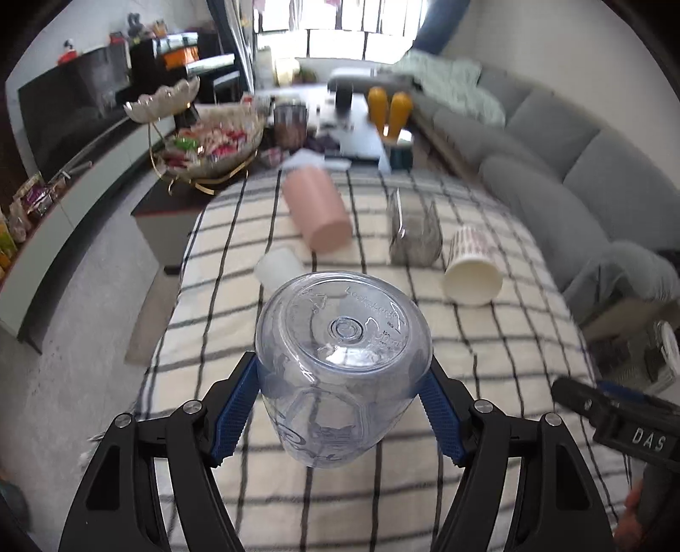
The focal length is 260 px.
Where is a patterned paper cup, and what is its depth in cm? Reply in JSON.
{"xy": [473, 280], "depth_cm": 27.0}
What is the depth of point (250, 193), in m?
0.400
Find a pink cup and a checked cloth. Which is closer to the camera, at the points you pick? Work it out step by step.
Pink cup: pixel (310, 192), depth ≈ 30.6 cm
Checked cloth: pixel (388, 501), depth ≈ 16.7 cm
Compare the depths: 16.7 < 30.6
Answer: checked cloth
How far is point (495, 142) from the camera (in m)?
0.984
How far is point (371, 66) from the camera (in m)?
3.153
